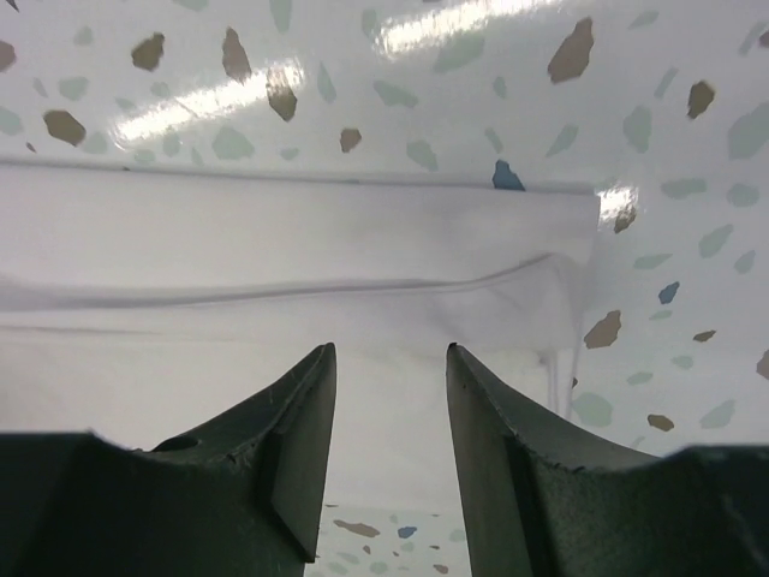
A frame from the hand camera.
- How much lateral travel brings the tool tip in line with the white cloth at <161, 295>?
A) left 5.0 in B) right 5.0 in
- A
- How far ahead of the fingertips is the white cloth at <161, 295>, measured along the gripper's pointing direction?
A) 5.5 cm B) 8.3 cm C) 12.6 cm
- B
